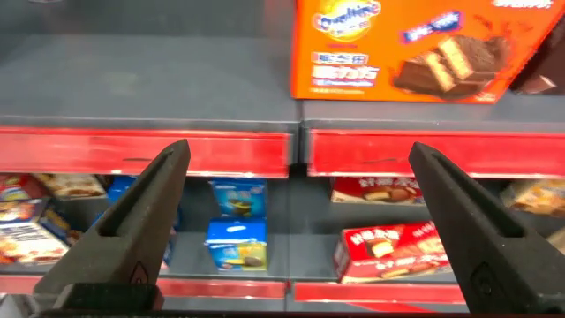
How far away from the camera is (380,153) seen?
0.241 meters

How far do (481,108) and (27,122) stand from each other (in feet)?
1.240

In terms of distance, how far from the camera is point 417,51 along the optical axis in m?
0.213

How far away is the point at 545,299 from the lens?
62 millimetres

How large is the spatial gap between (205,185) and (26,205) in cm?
32.0

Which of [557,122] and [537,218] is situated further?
[537,218]

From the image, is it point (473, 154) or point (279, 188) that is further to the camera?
point (279, 188)

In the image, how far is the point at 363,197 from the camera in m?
0.639

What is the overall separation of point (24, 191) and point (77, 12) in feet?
1.367

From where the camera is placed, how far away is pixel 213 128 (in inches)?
9.53

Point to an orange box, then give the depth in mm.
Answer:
[406, 49], 211 mm

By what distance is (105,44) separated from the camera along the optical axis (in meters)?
0.316

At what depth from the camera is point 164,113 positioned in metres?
0.244

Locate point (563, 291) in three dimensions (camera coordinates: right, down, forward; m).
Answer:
(0.062, 0.029, 0.063)

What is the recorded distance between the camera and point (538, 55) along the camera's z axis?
231 mm

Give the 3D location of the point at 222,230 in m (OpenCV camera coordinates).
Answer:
(-0.098, 0.119, 0.480)

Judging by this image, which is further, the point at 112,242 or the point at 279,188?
the point at 279,188

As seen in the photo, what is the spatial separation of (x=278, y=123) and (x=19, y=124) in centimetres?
21.2
